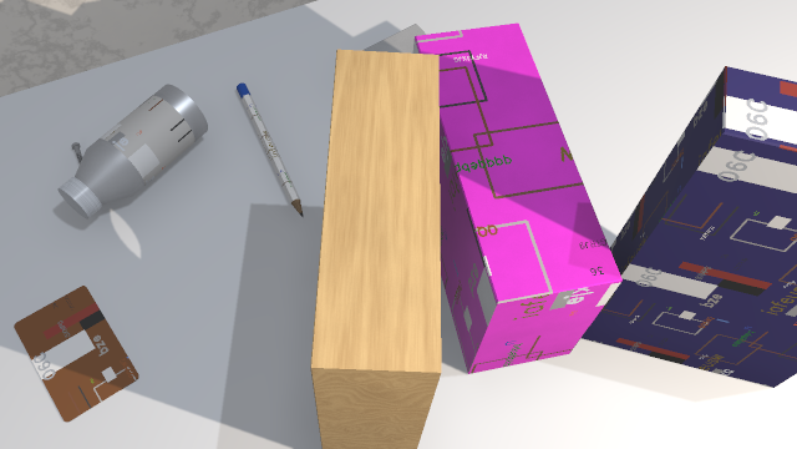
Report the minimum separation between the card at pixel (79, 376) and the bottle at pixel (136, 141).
2.0 in
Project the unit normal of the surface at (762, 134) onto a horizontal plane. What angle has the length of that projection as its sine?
1°
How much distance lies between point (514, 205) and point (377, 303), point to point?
5.4 in
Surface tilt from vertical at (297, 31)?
90°
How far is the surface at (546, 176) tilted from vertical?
90°
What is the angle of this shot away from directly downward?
30°
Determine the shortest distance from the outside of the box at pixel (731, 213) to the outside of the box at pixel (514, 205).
0.4 in
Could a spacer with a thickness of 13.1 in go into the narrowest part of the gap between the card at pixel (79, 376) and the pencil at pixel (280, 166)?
no
